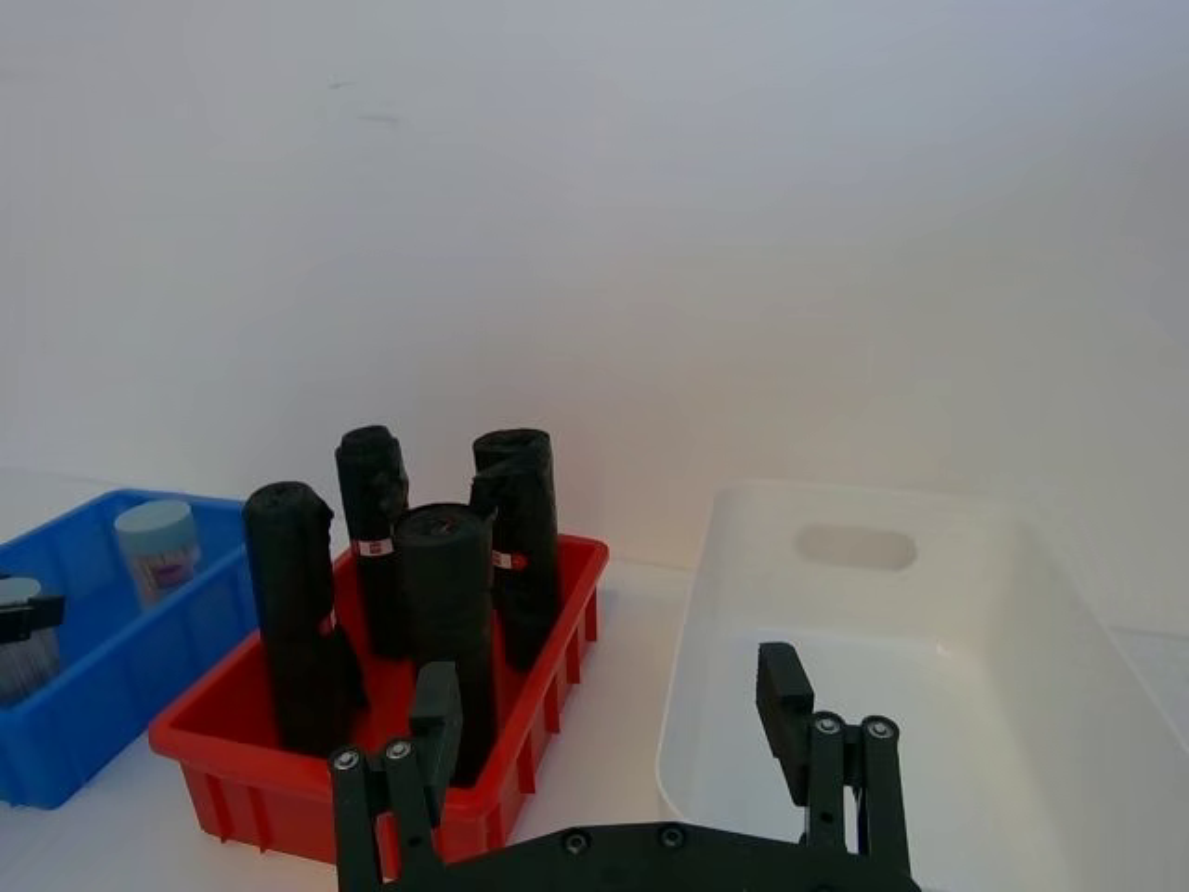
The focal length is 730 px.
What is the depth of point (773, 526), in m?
0.508
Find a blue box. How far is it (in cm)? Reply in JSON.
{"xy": [130, 658], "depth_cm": 42.5}
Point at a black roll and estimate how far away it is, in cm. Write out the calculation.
Pixel: (316, 677)
Edges: (260, 626), (333, 613)
Size in the image = sqrt((333 - 260)^2 + (626 - 613)^2) = 74 px
Real size ≈ 3.7 cm
Distance = focal length * real size / size in the image = 730 * 3.7 / 74 = 36.5 cm
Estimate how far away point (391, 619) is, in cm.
49.4
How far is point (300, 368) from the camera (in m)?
0.649
